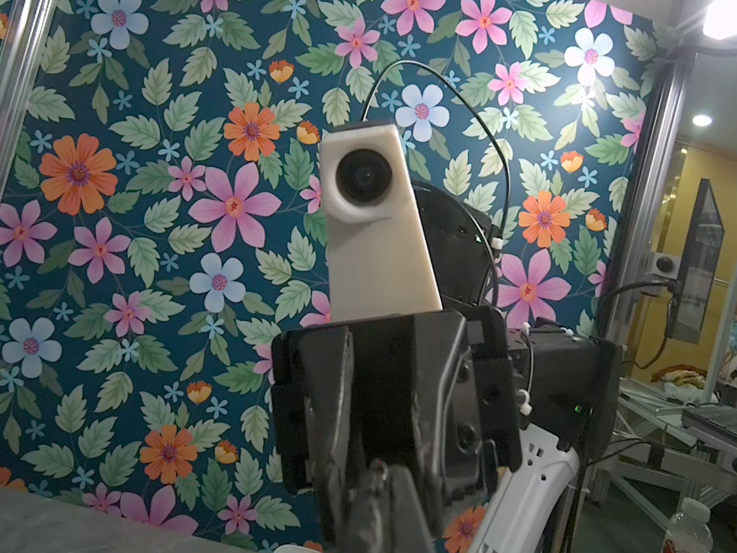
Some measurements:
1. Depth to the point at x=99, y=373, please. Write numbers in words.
seven hundred fifty-two millimetres
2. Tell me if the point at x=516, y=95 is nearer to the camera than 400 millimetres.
no
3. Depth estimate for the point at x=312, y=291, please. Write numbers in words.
seven hundred fifty-three millimetres
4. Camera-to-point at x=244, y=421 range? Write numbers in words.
seven hundred sixty-six millimetres
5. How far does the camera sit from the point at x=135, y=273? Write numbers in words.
seven hundred forty-three millimetres
